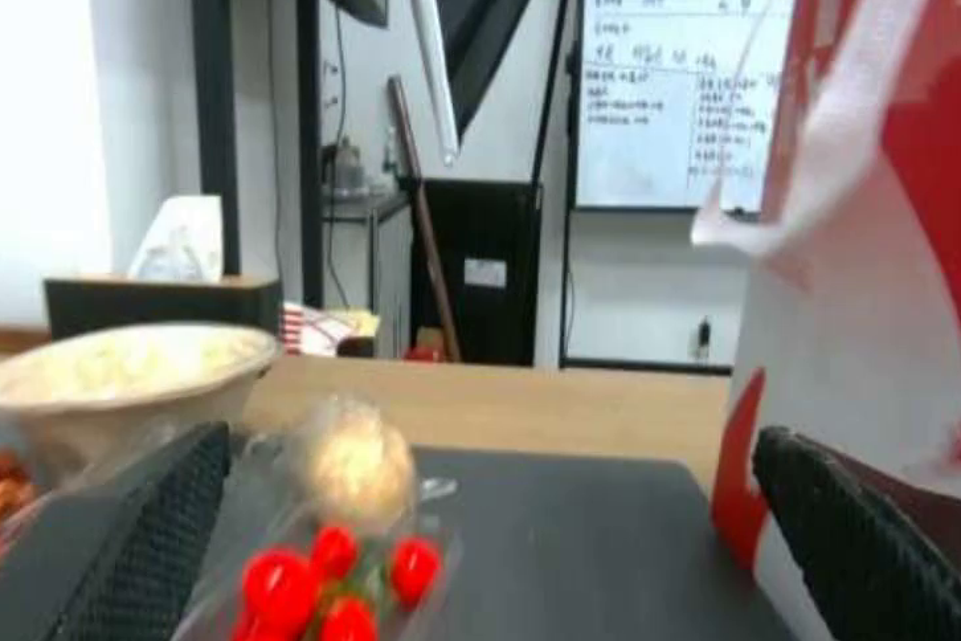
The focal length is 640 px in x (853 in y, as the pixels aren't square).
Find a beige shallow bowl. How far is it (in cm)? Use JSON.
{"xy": [162, 366], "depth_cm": 53.5}
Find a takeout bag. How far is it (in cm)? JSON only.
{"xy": [907, 322], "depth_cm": 24.0}
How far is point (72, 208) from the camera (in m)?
0.731
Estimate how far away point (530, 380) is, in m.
0.731
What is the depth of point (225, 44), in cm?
85.3
